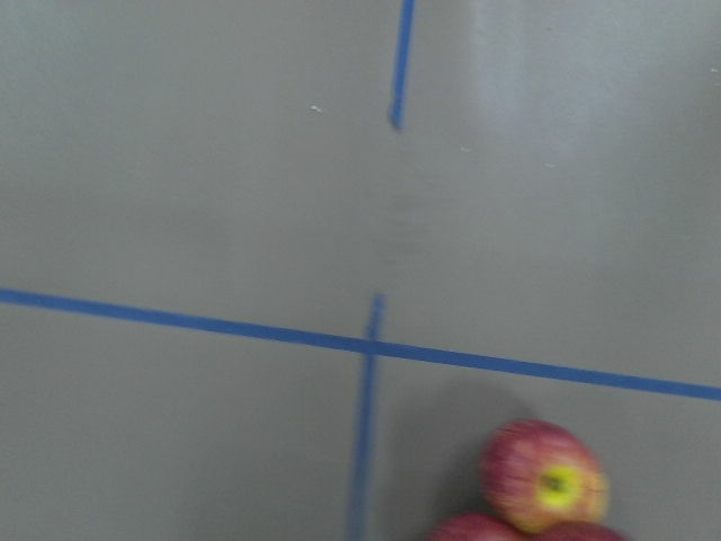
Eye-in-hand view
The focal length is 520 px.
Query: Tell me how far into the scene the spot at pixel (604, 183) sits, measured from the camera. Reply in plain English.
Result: Roughly 404mm.
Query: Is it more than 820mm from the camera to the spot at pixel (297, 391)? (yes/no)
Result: no
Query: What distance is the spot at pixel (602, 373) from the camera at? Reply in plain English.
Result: It's 382mm away.
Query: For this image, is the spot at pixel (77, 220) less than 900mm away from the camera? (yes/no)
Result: yes
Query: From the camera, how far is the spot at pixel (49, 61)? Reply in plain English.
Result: 397mm.
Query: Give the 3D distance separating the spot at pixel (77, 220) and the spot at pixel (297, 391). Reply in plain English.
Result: roughly 203mm
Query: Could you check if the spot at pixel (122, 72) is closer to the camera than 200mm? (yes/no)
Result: no
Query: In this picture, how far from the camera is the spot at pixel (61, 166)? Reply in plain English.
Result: Roughly 386mm from the viewpoint.
